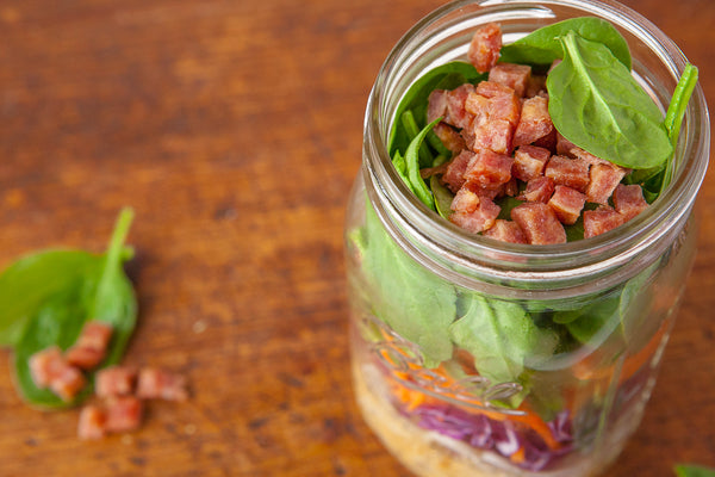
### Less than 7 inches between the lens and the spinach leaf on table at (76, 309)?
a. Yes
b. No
b. No

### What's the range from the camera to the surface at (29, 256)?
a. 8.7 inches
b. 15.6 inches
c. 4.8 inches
b. 15.6 inches

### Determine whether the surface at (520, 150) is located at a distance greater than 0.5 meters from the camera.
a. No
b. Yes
a. No

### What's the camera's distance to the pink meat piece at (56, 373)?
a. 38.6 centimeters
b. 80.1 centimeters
a. 38.6 centimeters

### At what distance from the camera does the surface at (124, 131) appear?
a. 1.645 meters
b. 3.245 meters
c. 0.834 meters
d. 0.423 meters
d. 0.423 meters

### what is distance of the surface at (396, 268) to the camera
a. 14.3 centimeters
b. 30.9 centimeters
b. 30.9 centimeters

